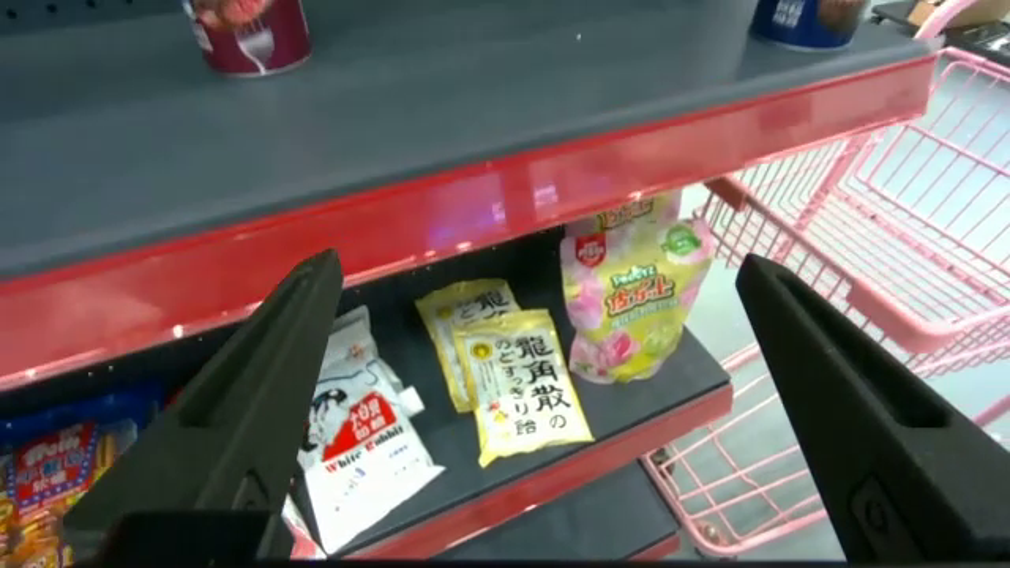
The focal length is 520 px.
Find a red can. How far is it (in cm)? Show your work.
Location: (250, 32)
Edge pixels: (198, 37), (308, 37)
Size in pixels = 308 - 198 = 110 px
Real size ≈ 6.4 cm
Depth = focal length · real size / size in pixels = 520 · 6.4 / 110 = 30.3 cm
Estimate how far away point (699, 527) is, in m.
0.922
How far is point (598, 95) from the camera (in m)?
0.290
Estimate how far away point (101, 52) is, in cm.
36.1
